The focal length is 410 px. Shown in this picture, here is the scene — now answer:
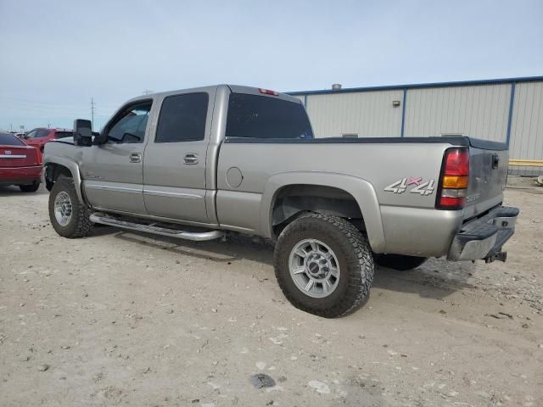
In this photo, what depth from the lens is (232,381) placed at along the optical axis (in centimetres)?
246

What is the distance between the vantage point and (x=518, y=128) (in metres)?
16.0

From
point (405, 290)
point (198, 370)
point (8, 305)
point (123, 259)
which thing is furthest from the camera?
point (123, 259)

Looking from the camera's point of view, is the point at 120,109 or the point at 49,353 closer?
the point at 49,353

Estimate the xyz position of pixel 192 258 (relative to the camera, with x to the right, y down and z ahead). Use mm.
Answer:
(-954, 658, 4953)

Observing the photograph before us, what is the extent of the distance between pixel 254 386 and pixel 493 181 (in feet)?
8.66

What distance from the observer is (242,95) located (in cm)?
436

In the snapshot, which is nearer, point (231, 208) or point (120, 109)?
point (231, 208)

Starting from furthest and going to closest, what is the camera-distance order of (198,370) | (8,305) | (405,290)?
(405,290) → (8,305) → (198,370)

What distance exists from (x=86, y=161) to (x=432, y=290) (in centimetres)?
442

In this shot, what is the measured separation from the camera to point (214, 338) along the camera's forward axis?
9.80 feet

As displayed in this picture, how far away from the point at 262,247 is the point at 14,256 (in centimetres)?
300

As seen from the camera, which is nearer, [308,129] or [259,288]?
[259,288]

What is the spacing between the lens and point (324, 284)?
11.1 feet

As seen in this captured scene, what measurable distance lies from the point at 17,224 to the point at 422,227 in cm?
642

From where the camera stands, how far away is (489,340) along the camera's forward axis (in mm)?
3074

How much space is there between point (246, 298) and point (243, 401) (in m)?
1.50

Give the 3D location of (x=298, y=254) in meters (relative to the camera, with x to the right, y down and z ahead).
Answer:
(0.23, 0.44, 3.51)

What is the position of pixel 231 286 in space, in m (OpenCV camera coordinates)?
(-0.40, 0.82, 4.08)

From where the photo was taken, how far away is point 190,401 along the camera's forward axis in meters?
2.26

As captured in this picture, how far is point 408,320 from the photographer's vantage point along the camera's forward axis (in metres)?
3.42

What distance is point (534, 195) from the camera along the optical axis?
1123 cm

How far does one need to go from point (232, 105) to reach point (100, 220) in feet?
7.96
